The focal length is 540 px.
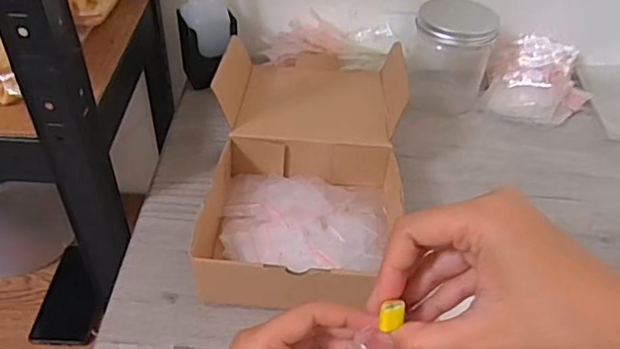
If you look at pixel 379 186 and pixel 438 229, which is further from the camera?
pixel 379 186

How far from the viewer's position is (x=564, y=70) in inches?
26.82

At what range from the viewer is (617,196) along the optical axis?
56.5 centimetres

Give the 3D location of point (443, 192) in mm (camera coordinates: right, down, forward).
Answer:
(137, 20, 565)

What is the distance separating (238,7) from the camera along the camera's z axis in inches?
28.06

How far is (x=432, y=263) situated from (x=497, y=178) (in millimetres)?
353

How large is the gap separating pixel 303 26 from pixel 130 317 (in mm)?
414

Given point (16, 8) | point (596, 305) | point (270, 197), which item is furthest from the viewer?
point (270, 197)

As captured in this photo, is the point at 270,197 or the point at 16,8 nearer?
the point at 16,8

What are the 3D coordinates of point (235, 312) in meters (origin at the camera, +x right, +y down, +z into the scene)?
(-0.061, 0.113, 0.432)

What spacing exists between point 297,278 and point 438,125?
1.030 feet

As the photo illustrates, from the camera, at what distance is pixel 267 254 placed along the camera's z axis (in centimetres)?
45.8

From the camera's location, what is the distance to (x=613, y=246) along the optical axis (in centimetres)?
50.9

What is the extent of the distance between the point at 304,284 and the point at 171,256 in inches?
5.62

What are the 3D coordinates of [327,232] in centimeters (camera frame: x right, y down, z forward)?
(1.6, 5.4, 49.0)

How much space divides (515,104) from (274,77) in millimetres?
281

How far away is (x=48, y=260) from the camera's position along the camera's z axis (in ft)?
2.815

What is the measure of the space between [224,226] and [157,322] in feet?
0.350

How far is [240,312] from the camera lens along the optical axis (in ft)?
1.417

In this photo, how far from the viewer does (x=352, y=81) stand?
631 millimetres

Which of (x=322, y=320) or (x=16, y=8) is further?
(x=16, y=8)

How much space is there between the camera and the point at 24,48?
1.282 ft

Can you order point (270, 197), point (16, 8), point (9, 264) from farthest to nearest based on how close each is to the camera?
1. point (9, 264)
2. point (270, 197)
3. point (16, 8)
